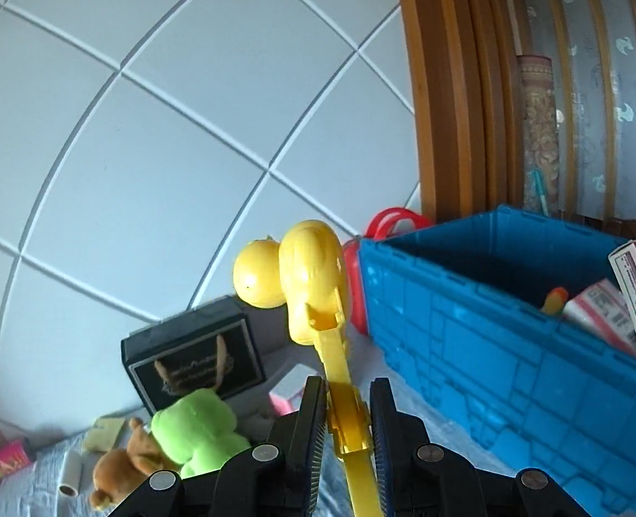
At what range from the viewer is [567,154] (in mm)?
1228

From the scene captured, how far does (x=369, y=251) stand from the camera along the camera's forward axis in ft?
1.859

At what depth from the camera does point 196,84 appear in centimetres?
63.7

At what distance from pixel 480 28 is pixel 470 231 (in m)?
0.725

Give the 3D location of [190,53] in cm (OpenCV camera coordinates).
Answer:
(-28.3, -45.2, 60.8)

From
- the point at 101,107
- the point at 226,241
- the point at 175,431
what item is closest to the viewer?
the point at 175,431

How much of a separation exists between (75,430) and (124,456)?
0.350 m

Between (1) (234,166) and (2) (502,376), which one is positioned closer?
(2) (502,376)

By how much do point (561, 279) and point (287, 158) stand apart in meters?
0.678

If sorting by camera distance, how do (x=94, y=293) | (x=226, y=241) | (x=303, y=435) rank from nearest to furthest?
(x=303, y=435)
(x=94, y=293)
(x=226, y=241)

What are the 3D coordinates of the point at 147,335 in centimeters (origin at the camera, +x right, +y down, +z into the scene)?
(-36.4, 15.1, 64.3)

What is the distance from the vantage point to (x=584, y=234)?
52.3 centimetres

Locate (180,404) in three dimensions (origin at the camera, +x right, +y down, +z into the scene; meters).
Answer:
(-0.219, 0.219, 0.464)

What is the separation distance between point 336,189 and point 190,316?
0.475 m

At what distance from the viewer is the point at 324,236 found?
0.138 m

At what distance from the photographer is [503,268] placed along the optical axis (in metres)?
0.730

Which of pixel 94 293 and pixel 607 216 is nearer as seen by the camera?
pixel 94 293

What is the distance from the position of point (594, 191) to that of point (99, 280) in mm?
1892

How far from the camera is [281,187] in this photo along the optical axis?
0.797 metres

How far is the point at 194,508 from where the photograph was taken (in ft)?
0.197

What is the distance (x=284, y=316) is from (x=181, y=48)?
69.7 centimetres

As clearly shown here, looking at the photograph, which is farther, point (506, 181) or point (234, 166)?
point (506, 181)

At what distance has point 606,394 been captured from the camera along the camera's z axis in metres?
0.204
